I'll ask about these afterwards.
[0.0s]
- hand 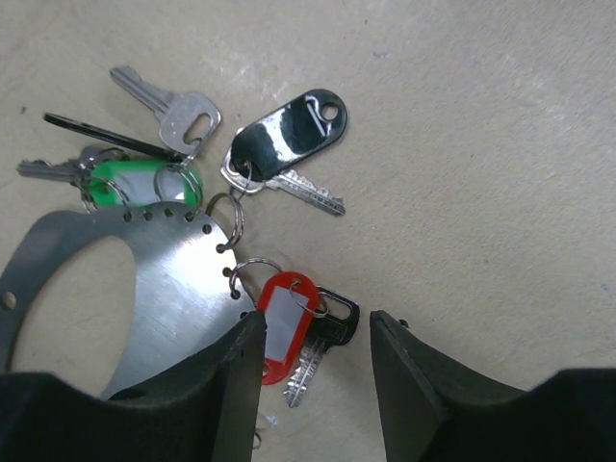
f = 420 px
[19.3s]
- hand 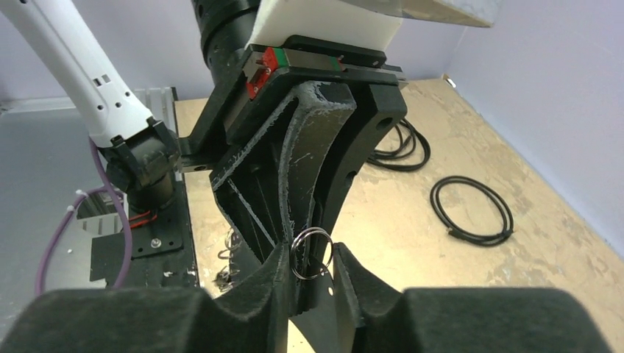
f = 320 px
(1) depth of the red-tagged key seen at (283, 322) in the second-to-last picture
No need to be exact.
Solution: That's 168 mm.
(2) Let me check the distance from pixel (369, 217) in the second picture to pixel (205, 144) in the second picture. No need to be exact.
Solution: ~425 mm
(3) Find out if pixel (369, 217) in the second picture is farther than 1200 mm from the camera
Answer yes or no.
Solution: no
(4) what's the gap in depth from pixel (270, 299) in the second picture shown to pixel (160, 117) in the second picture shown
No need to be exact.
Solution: Around 547 mm deeper.
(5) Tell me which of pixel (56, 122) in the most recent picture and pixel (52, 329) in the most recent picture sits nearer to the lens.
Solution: It's pixel (52, 329) in the most recent picture.
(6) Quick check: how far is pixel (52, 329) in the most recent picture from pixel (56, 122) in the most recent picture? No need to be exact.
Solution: 716 mm
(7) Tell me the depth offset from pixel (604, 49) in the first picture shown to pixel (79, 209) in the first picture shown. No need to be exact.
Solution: About 46 mm further away.
